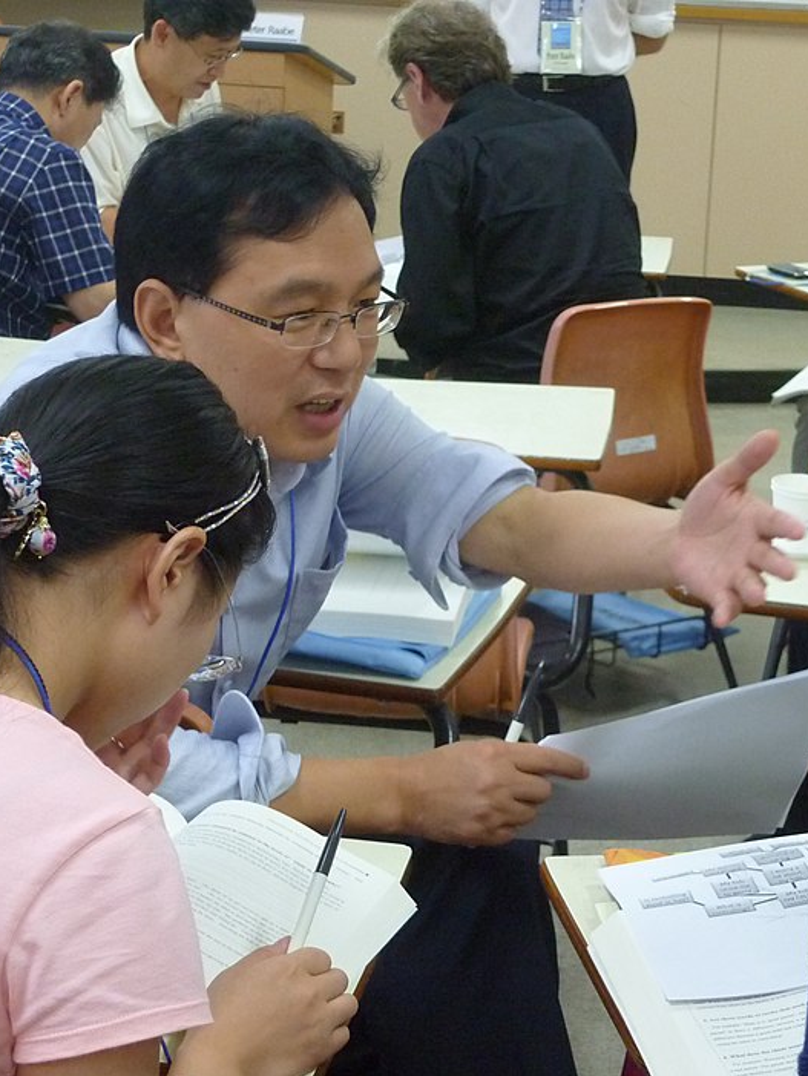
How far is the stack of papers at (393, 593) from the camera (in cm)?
233.8
